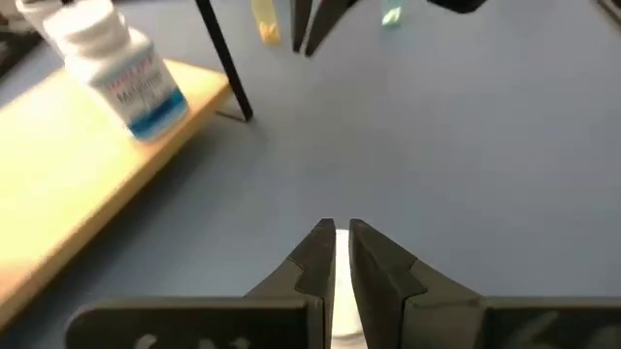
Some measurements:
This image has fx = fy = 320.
Question: distance from camera to pixel (446, 174)?
a. 849 millimetres
b. 235 millimetres
c. 447 millimetres
d. 1612 millimetres
Answer: b.

Question: I'd like to know the distance between pixel (389, 175) and pixel (376, 330).
a. 606 millimetres
b. 97 millimetres
c. 329 millimetres
d. 178 millimetres
Answer: d.

Question: Report the depth value at pixel (376, 330).
a. 104 millimetres
b. 36 millimetres
c. 73 millimetres
d. 51 millimetres
Answer: c.

Question: Say how far pixel (189, 115) is from pixel (446, 174).
a. 201 millimetres
b. 53 millimetres
c. 103 millimetres
Answer: a.

Question: I'd like the distance from the camera to pixel (604, 134).
a. 82 millimetres
b. 235 millimetres
c. 139 millimetres
d. 398 millimetres
Answer: b.

Question: depth from camera for pixel (189, 115)
a. 243 millimetres
b. 473 millimetres
Answer: a.

Question: Estimate the distance from the camera to pixel (389, 175).
a. 477 millimetres
b. 941 millimetres
c. 242 millimetres
d. 1855 millimetres
Answer: c.

Question: Which one's further back, pixel (587, 174) or pixel (96, 319)?
a. pixel (587, 174)
b. pixel (96, 319)
Answer: a.

